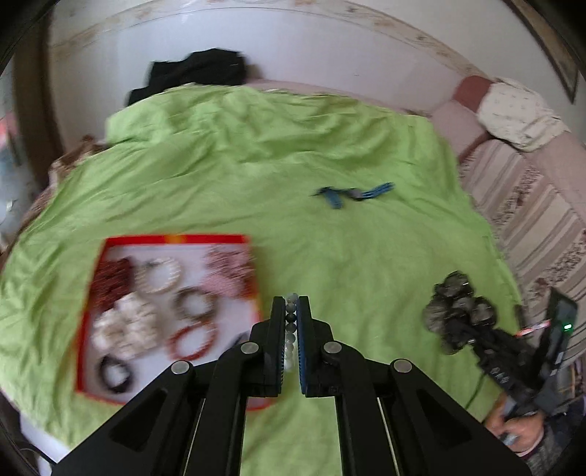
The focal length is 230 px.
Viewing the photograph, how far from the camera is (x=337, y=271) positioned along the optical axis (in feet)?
1.250

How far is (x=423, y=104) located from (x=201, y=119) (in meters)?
0.890

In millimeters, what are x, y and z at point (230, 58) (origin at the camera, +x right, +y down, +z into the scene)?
(-197, -608, 524)

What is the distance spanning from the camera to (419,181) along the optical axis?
532 mm

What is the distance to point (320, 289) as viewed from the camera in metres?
0.353

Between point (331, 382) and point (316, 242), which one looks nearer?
point (331, 382)

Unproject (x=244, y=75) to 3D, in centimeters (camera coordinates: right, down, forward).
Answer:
(-15.2, -54.8, 56.5)

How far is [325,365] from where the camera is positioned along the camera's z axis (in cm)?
7.3

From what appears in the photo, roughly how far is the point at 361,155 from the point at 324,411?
0.583m

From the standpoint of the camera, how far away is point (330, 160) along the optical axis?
21.87 inches

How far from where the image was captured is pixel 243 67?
54.9 centimetres

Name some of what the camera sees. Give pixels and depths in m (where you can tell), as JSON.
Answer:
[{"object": "pale grey-green bracelet", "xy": [291, 330]}, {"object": "green bedspread", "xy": [256, 165], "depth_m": 0.527}, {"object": "red-rimmed box", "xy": [176, 240], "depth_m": 0.342}, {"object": "blue-strapped watch", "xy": [353, 193], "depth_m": 0.540}]

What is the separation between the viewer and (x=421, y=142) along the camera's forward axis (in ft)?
1.780

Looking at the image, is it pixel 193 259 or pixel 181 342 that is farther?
pixel 193 259

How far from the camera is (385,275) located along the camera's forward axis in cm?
39.3

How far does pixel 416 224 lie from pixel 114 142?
2.937ft

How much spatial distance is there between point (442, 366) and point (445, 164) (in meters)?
0.617

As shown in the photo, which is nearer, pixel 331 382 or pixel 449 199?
pixel 331 382
